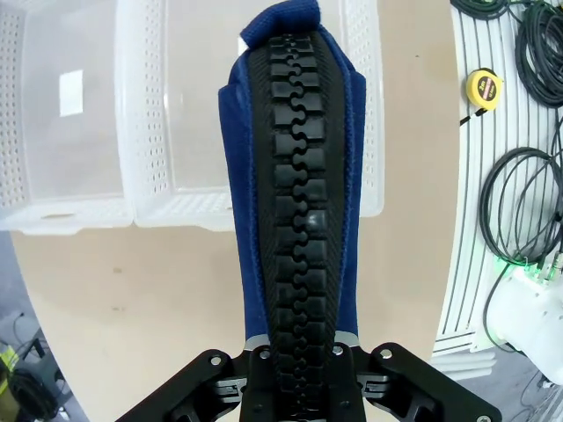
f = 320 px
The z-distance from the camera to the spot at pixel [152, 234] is 0.339 meters.
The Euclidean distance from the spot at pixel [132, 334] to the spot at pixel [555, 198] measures 0.792 meters.
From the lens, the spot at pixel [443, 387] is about 0.087 meters away.
